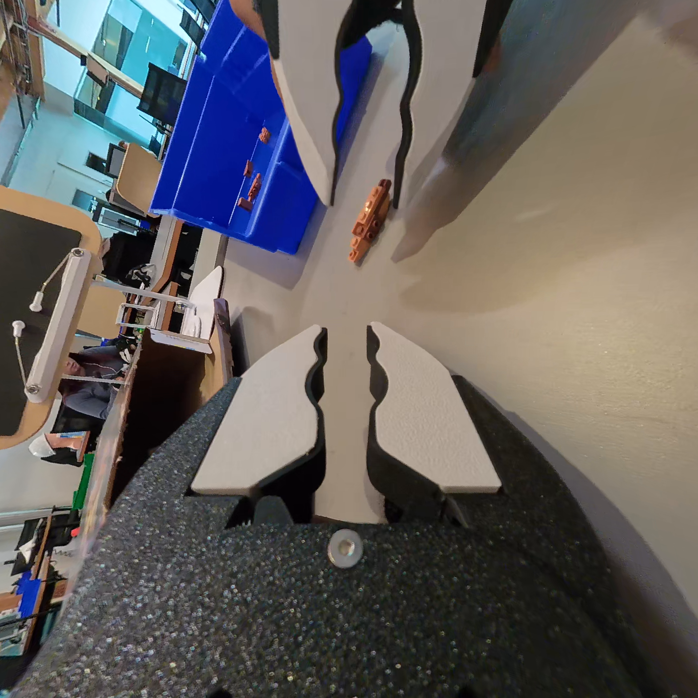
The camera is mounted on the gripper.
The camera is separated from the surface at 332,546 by 5.1 cm.
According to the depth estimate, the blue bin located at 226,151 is 43.2 cm from the camera.
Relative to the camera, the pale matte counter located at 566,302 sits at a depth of 10.8 cm.
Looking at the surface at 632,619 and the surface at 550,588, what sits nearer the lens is the surface at 550,588.
